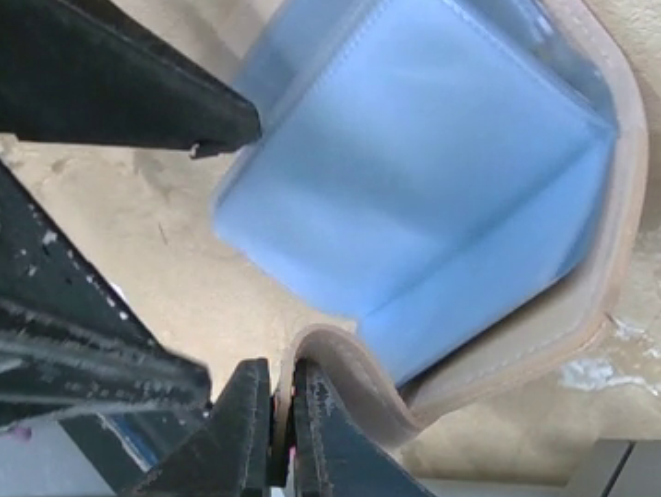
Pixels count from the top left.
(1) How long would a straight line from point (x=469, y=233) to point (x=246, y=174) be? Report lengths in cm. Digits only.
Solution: 6
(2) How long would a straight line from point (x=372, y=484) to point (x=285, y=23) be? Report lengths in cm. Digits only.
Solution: 15
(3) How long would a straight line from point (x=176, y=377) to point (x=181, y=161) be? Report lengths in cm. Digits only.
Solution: 13
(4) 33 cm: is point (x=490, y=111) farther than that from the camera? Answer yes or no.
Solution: no
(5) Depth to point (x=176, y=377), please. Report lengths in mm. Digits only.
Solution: 140
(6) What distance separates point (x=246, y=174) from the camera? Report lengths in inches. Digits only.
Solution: 7
